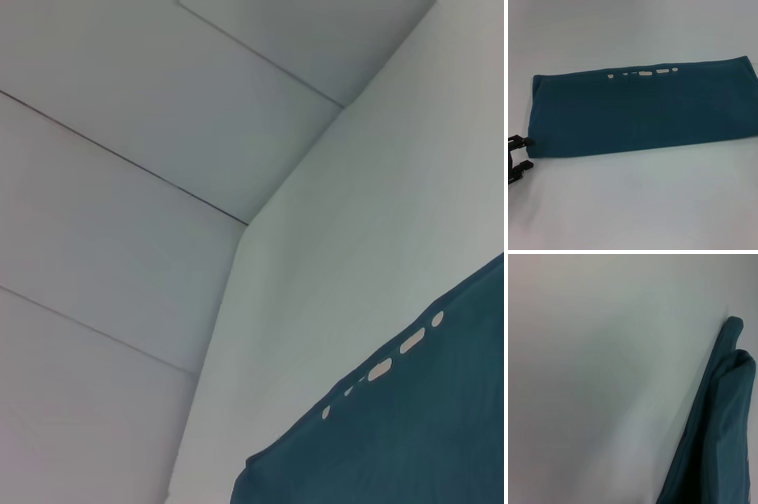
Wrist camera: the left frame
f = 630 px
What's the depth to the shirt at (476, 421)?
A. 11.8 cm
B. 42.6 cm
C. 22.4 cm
B.
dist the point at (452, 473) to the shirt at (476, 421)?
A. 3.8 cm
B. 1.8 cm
A.
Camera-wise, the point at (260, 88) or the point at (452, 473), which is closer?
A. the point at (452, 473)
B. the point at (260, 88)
A.
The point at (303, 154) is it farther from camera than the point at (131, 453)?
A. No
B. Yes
B.
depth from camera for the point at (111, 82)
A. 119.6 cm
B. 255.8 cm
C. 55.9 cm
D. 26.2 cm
A.
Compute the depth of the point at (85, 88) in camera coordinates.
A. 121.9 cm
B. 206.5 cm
A.
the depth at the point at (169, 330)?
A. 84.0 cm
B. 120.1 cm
B.
